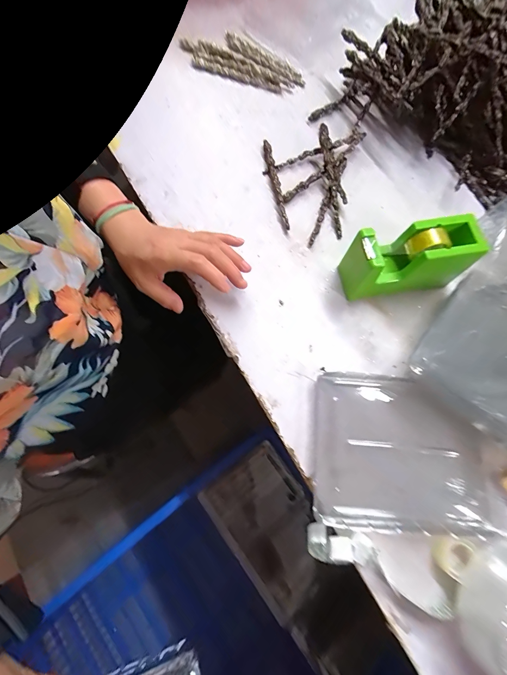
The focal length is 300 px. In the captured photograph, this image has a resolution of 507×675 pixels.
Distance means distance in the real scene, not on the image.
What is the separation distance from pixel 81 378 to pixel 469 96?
56.3 cm

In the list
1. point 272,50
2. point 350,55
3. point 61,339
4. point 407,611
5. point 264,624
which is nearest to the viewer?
point 61,339

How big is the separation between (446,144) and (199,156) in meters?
0.356

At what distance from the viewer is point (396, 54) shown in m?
0.409

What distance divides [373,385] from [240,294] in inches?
7.30

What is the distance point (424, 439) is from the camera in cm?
32.2

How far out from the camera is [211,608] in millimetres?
823

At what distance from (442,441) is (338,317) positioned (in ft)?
0.567

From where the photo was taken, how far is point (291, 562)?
60.9 centimetres

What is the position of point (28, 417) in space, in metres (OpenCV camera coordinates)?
(-0.192, 0.068, 0.258)

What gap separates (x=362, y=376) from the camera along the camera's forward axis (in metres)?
0.331

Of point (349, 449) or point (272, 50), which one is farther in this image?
point (272, 50)

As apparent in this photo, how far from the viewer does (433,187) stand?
16.79 inches

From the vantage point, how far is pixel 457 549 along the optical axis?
0.953 ft

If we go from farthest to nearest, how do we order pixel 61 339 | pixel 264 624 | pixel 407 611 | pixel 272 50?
pixel 264 624, pixel 272 50, pixel 407 611, pixel 61 339

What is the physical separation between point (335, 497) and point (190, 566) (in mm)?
774

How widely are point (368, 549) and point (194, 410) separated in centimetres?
75.0

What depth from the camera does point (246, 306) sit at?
371 millimetres

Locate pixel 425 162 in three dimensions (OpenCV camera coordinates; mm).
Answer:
(251, -256, 441)

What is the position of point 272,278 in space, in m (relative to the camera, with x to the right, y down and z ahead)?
(0.024, -0.074, 0.381)

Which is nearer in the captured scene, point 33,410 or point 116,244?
point 33,410

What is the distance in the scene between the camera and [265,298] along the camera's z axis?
0.372 metres

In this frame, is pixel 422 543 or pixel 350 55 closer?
pixel 422 543
